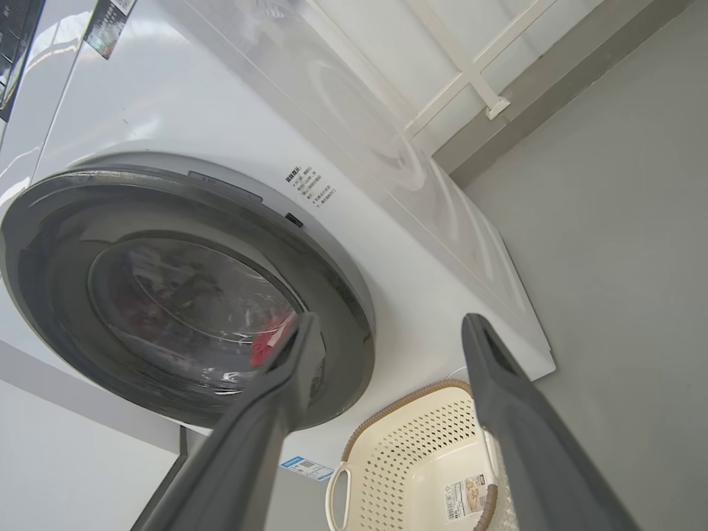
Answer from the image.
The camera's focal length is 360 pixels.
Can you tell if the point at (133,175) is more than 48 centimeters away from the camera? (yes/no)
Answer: no
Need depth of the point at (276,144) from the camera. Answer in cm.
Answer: roughly 34.9 centimeters
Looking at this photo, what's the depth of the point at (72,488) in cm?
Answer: roughly 143.5 centimeters
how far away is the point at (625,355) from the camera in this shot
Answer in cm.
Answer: roughly 45.8 centimeters
